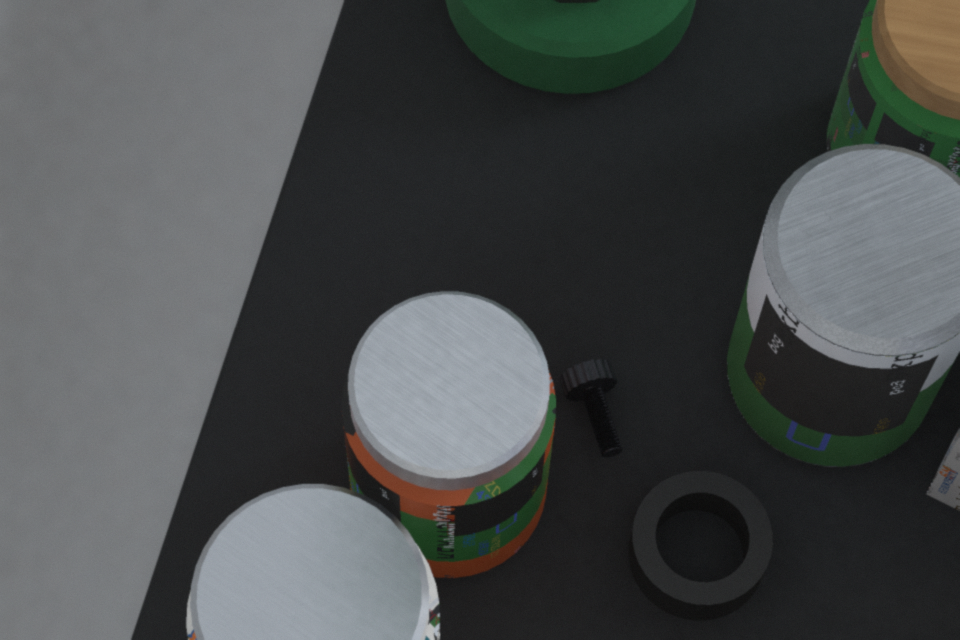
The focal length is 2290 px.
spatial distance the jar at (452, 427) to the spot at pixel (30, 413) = 58 cm
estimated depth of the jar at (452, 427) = 70 cm
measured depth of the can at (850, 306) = 71 cm
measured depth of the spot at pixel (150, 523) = 161 cm
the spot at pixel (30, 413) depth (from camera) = 124 cm
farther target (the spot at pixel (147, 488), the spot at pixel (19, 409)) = The spot at pixel (147, 488)
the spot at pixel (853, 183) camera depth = 73 cm
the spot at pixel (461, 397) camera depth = 71 cm
